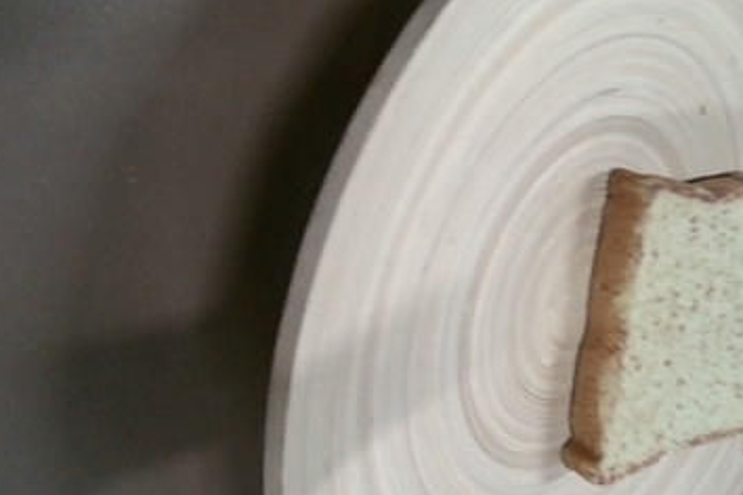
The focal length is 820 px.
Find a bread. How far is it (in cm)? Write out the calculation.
Position in the image: (720, 271)
Edge pixels: (691, 443), (737, 175)
Span in pixels = √((737 - 691)² + (443 - 175)²) = 272 px
Real span ≈ 11.0 cm
Depth = focal length · real span / span in pixels = 820 · 11.0 / 272 = 33.2 cm
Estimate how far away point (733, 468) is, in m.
0.39
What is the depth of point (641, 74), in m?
0.27
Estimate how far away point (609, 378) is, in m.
0.30
